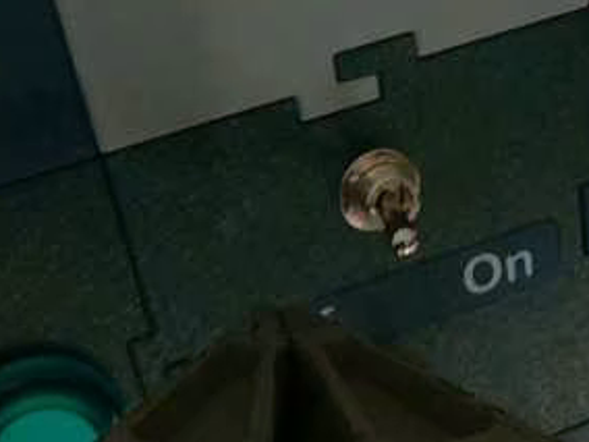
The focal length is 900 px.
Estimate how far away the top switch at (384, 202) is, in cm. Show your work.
Physical size ≈ 1.5 cm
Endpoints: (340, 201), (419, 204)
Size in the image = √((419 − 340)² + (204 − 201)²) = 79 px
Distance from the camera = focal length × physical size / size in the image = 900 × 1.5 / 79 = 17.1 cm
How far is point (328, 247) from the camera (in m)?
0.180
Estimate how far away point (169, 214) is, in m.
0.169
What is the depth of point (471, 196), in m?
0.184
